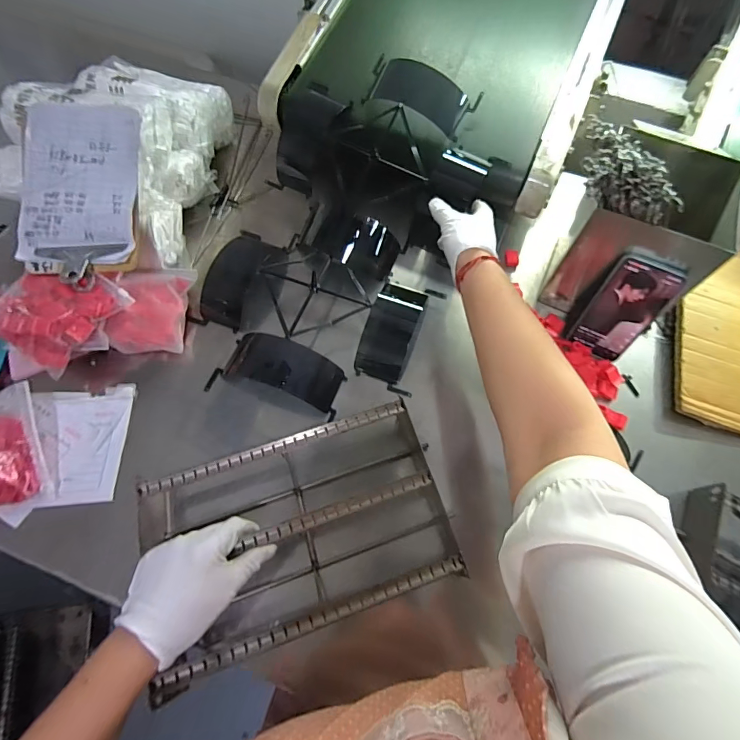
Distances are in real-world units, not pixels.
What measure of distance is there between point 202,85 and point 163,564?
2.392ft

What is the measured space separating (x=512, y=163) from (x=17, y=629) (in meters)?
1.358

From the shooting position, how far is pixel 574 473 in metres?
0.273

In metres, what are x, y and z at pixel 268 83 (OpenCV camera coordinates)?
(-0.161, -0.460, 0.636)

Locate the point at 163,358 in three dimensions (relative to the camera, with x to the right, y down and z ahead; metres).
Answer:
(-0.291, -0.019, 0.605)

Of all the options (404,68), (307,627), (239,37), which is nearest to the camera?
(307,627)

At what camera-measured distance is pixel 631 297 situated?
481 mm

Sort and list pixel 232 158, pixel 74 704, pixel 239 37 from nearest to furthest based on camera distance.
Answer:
pixel 74 704
pixel 232 158
pixel 239 37

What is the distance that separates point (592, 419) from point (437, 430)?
411 mm

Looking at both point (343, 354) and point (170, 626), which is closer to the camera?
point (170, 626)

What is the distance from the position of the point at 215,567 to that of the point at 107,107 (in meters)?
0.586

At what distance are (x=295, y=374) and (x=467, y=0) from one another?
2.300 ft

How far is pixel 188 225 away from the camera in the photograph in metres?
0.682

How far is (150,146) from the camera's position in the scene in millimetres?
575

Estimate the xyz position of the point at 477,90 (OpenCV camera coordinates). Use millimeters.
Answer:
(169, -437, 595)

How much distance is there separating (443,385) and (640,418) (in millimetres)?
304

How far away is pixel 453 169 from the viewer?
54.9 centimetres

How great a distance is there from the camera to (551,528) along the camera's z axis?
24.8 cm

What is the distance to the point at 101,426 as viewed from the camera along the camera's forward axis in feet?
1.804

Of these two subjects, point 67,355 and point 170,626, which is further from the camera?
point 67,355

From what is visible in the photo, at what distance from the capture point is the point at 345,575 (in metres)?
0.534

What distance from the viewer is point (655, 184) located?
0.352 m

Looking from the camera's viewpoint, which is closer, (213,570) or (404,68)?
(213,570)
